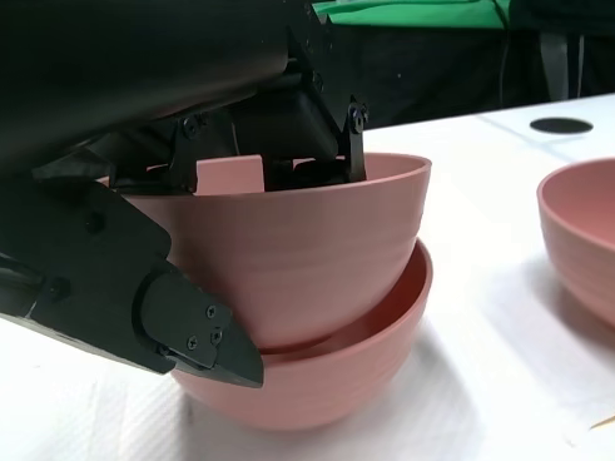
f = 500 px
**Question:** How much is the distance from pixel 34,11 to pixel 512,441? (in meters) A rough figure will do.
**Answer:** That's roughly 0.20 m.

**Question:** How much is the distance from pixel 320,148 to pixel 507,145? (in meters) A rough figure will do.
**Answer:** That's roughly 0.40 m.

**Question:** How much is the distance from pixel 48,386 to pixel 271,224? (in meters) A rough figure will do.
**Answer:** That's roughly 0.18 m.

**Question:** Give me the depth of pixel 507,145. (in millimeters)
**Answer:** Approximately 481 mm.

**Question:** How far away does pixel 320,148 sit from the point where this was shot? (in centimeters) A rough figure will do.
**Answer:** That's 13 cm.

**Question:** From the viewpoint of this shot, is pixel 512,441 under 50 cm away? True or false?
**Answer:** True.

